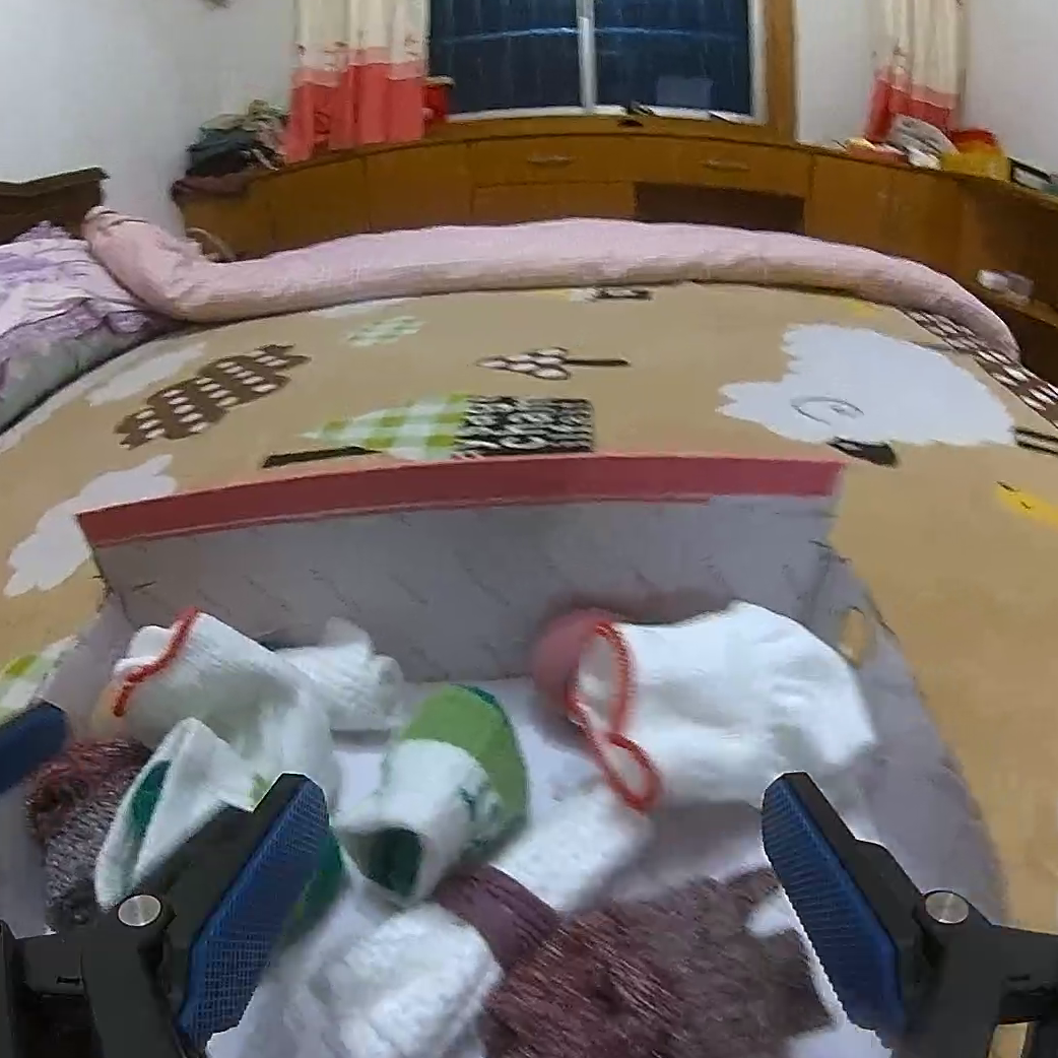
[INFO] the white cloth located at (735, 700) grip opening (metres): 0.052
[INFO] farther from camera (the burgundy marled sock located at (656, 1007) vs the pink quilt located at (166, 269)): pink quilt
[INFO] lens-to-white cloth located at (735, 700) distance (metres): 0.159
